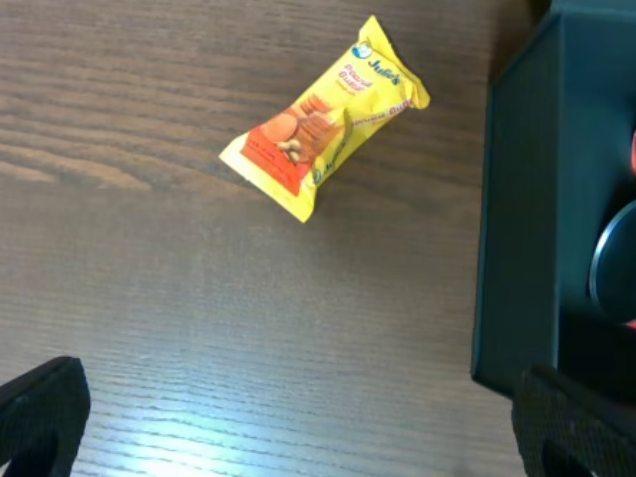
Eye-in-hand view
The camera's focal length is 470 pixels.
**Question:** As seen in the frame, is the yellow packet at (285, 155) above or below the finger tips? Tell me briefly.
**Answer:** The yellow packet at (285, 155) appears above the finger tips in the frame.

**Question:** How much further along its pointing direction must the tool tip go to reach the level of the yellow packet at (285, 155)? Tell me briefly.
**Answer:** 0.182 metres ahead.

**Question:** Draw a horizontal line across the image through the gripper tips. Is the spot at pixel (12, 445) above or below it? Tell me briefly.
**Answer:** The spot at pixel (12, 445) appears below the gripper tips in the image.

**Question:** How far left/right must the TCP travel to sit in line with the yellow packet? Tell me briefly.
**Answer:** Something like 0.006 metres to the left.

